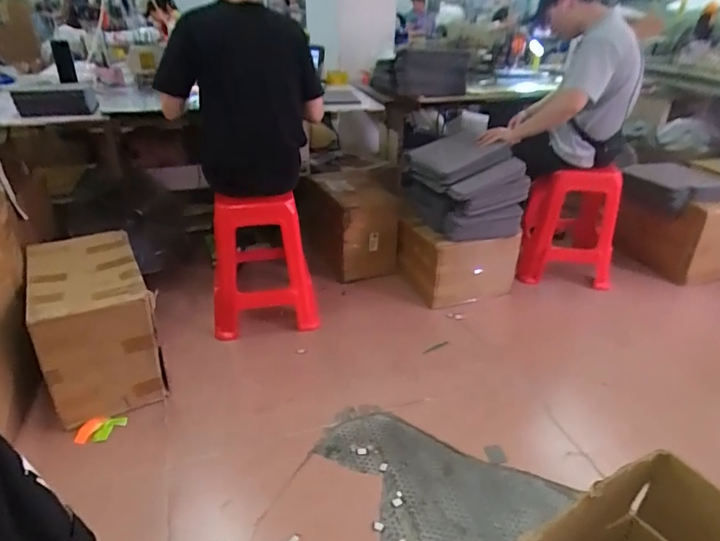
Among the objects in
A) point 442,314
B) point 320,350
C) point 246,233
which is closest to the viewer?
point 320,350

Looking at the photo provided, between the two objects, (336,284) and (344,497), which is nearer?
(344,497)

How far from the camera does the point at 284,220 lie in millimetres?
1805

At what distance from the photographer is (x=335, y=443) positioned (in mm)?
1460

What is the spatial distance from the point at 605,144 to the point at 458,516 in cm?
183.3

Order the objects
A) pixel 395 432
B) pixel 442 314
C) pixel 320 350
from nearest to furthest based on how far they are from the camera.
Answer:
pixel 395 432 < pixel 320 350 < pixel 442 314

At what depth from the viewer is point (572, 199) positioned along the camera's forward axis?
258.3 centimetres

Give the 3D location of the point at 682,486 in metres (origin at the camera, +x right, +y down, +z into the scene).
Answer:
(0.569, 0.381, 0.850)

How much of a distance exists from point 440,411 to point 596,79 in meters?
1.444

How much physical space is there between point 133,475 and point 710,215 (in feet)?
8.308

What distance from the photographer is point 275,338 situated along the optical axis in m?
1.921

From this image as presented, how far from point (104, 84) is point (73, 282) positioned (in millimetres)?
1156

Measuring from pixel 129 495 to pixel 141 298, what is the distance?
53.1 cm

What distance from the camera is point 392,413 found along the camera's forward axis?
5.129ft

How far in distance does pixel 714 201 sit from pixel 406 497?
78.65 inches

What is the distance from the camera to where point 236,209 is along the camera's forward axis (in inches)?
70.81

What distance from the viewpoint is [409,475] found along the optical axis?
4.554ft

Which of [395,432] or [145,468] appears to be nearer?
[145,468]

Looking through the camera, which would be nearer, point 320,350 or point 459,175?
point 320,350

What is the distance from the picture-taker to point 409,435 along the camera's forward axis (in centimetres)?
149.9

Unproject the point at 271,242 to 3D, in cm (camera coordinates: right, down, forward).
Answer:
(-44.2, -13.8, 240.1)

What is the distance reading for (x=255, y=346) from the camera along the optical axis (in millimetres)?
1915

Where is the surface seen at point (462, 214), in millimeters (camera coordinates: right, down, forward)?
(430, -234, 2008)
